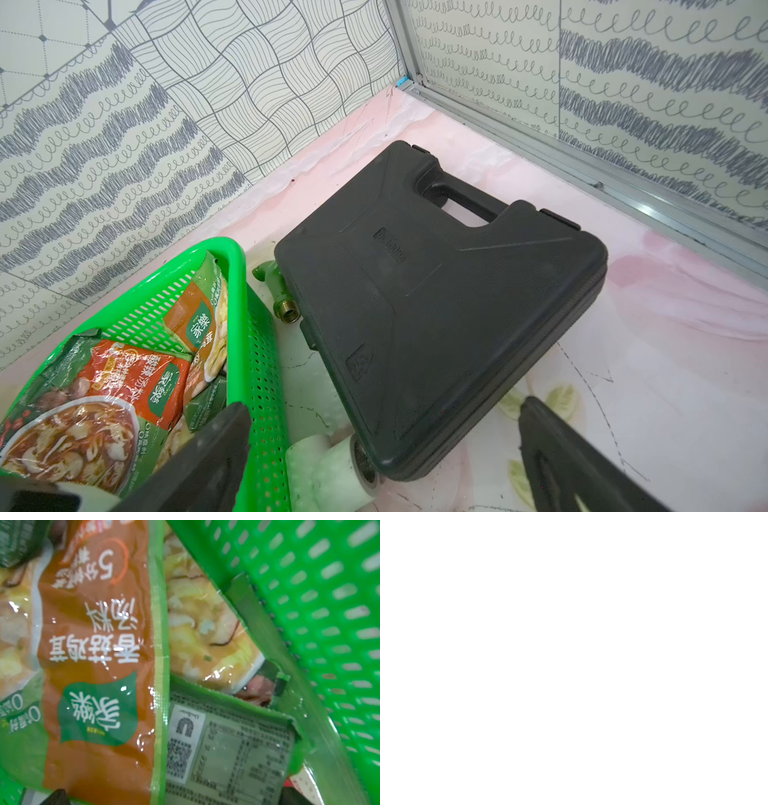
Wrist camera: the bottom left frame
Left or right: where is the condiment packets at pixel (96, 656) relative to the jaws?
Left.
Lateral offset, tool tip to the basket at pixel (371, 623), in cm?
Right by 5.9 cm.
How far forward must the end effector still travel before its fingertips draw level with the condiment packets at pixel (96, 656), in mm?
13 mm.
